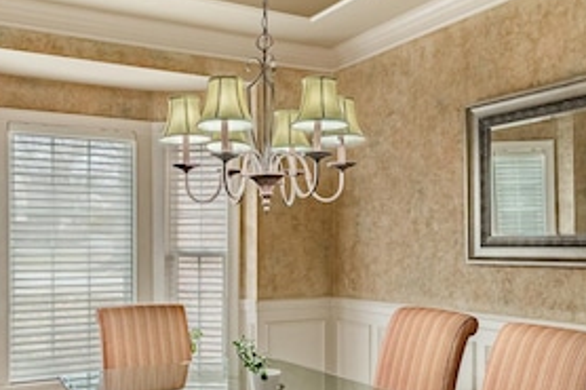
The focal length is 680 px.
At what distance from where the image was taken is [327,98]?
2346mm

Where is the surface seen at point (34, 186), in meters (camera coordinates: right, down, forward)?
(-1.75, -0.05, 4.54)

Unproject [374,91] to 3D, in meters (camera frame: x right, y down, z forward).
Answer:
(0.54, -0.68, 4.65)

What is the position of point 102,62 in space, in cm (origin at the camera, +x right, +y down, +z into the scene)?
(-117, -80, 418)

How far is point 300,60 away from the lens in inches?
191

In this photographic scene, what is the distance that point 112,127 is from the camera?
4.81 m

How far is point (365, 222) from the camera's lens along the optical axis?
4655 millimetres

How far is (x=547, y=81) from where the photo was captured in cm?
346

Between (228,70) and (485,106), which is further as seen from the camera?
(228,70)

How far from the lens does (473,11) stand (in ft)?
12.7

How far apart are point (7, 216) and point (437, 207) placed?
9.14 ft

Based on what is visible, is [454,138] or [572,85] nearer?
[572,85]

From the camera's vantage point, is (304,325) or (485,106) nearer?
(485,106)

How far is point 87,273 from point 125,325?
1461 millimetres

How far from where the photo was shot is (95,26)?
4132 millimetres

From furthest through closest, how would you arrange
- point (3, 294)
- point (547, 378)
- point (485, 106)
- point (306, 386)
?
point (3, 294), point (485, 106), point (306, 386), point (547, 378)

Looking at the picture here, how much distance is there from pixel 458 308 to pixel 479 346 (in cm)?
26

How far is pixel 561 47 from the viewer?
339 cm

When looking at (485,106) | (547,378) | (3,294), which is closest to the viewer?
(547,378)

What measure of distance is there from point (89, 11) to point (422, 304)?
265cm

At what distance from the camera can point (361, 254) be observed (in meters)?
4.69

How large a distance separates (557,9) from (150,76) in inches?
98.1

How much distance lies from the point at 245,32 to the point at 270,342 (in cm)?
210
